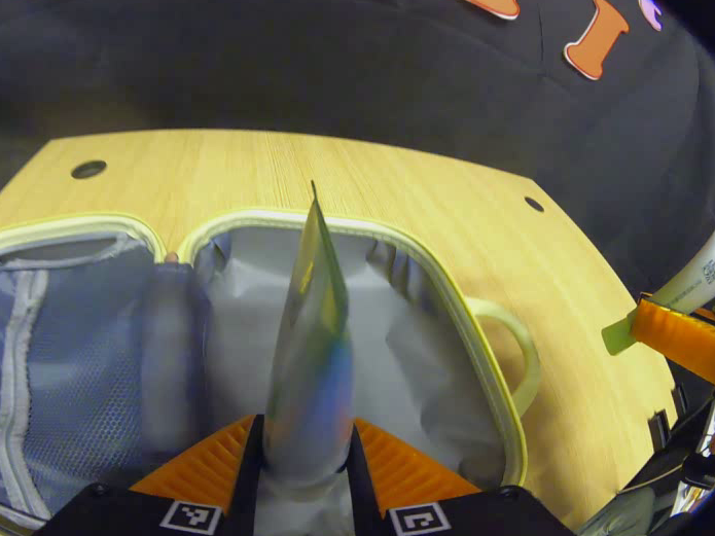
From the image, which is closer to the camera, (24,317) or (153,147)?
(24,317)

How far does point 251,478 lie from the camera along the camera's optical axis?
3.30 inches

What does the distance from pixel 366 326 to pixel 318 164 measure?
320 millimetres

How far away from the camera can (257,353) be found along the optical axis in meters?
0.238

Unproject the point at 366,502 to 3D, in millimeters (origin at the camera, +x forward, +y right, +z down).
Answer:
(74, 6, 78)

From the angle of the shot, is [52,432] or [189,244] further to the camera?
[189,244]

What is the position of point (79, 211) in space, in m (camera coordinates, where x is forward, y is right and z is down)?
(0.279, -0.320, -0.082)

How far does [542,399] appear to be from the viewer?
1.001 feet

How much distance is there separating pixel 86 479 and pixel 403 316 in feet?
0.953

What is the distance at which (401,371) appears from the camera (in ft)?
0.877

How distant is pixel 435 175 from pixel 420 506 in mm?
617

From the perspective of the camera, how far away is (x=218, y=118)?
1.517 feet

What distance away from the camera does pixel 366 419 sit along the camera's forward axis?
229 millimetres

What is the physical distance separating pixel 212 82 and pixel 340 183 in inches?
10.70

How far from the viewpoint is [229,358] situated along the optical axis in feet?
0.737

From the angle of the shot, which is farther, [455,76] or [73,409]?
[455,76]

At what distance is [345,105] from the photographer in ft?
1.663

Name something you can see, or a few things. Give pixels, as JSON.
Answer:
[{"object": "green tube", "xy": [310, 335]}]
